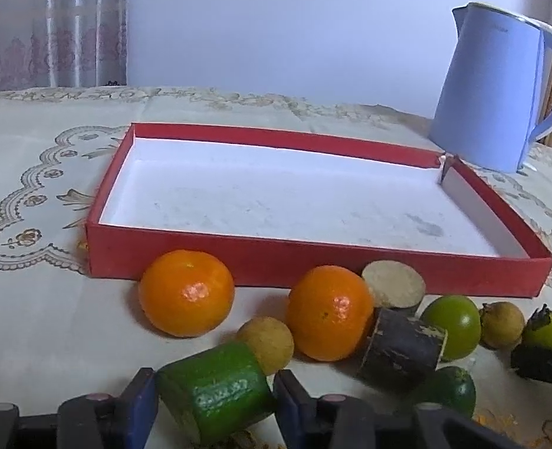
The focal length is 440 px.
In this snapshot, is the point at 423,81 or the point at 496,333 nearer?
the point at 496,333

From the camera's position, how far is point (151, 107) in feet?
1.808

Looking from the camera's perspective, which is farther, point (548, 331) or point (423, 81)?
point (423, 81)

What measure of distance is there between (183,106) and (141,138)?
210mm

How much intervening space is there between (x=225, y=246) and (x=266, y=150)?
0.634 feet

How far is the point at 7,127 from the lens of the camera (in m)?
0.443

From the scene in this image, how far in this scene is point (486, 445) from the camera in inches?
2.92

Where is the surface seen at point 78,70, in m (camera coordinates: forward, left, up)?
(1.178, 0.577, 0.481)

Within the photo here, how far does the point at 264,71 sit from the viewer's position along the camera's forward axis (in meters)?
1.233

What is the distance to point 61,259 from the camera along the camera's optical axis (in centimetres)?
24.1

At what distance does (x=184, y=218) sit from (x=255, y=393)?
18.6 centimetres

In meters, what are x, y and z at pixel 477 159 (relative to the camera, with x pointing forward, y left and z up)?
(0.580, -0.289, 0.097)

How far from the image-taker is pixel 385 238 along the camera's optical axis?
1.073 feet

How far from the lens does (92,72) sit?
124.3 centimetres

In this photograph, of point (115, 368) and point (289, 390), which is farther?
point (115, 368)

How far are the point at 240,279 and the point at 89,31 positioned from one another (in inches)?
48.95

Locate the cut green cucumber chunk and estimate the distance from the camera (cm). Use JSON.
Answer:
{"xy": [217, 399], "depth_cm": 12.8}

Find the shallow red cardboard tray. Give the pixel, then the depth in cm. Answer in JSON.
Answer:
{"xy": [289, 266], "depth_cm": 24.1}

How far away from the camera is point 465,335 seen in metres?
0.207
